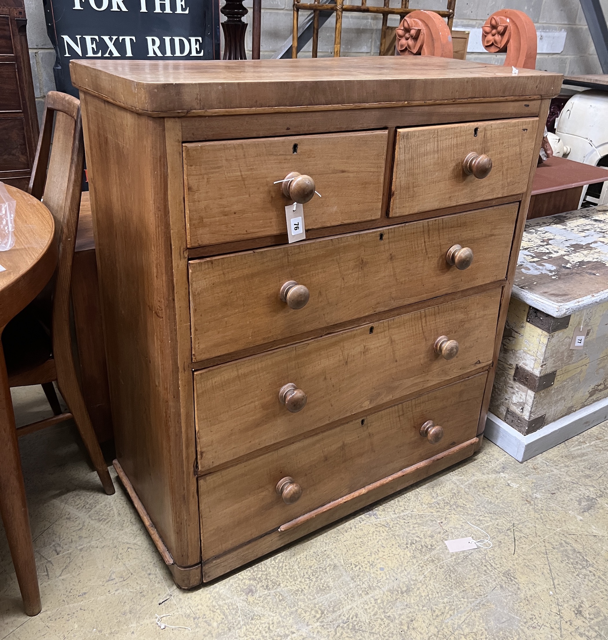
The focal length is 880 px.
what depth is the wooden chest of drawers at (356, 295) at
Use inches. Depth: 73.0 in.
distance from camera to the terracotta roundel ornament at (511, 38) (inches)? It's 96.2 in away.
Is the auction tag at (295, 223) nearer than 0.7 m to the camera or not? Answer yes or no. No.
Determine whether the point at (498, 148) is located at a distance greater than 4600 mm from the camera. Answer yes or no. No.
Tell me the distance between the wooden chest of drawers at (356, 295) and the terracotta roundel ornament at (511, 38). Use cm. roughly 104.8 cm
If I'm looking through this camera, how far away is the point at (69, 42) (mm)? Roughly 2814 mm.
